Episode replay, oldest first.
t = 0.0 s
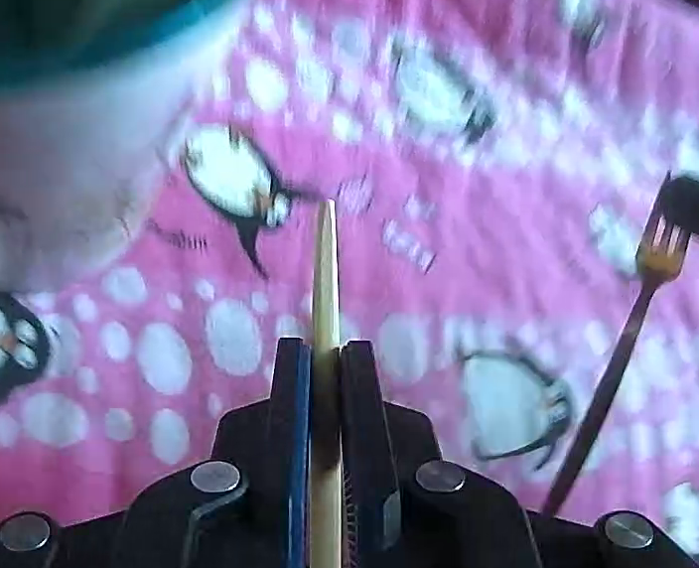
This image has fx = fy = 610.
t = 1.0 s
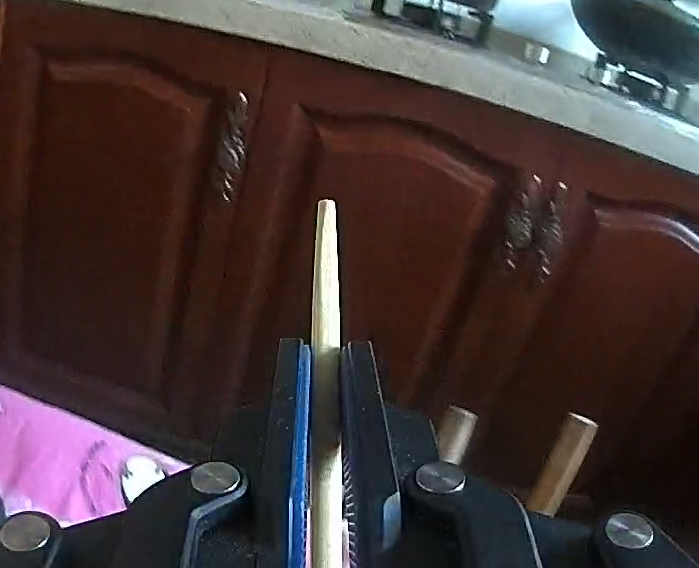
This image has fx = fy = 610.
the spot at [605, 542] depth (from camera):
6.7 cm
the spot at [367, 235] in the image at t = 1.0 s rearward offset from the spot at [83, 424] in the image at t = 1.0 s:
47.8 cm
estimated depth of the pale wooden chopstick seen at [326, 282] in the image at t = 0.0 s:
14.1 cm
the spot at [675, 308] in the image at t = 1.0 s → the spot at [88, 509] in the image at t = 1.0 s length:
84.1 cm
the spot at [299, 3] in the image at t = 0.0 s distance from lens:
25.2 cm
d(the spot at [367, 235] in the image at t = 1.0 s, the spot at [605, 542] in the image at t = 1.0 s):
75.6 cm
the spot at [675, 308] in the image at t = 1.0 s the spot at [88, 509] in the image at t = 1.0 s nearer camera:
The spot at [88, 509] in the image at t = 1.0 s
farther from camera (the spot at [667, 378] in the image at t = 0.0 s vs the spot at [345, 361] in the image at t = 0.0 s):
The spot at [667, 378] in the image at t = 0.0 s
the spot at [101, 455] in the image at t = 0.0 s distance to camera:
16.1 cm
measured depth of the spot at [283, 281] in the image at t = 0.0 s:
20.7 cm
